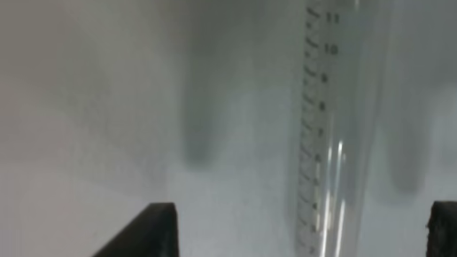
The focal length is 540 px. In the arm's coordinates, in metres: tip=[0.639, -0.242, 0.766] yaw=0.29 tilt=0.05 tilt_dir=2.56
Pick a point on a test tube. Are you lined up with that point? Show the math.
Test tube: pixel (341, 112)
Going straight down, the gripper lands at: (294, 186)
Offset right in the picture ≈ 0.011 m
Offset up in the picture ≈ 0.021 m
Picture right, in the arm's axes = (cos(yaw), sin(yaw)) = (cos(0.29), sin(0.29)) = (0.958, 0.286)
Picture up, in the arm's axes = (-sin(yaw), cos(yaw)) = (-0.286, 0.958)
Move = offset right × picture right + offset up × picture up = 0.011 × (0.958, 0.286) + 0.021 × (-0.286, 0.958) = (0.005, 0.023) m
New position = tip + move = (0.639, -0.242) + (0.005, 0.023) = (0.644, -0.219) m
Length of the move = √(0.005² + 0.023²) = 0.024 m
Lined up (within 0.02 m)? 0.024 ≥ 0.02, so no
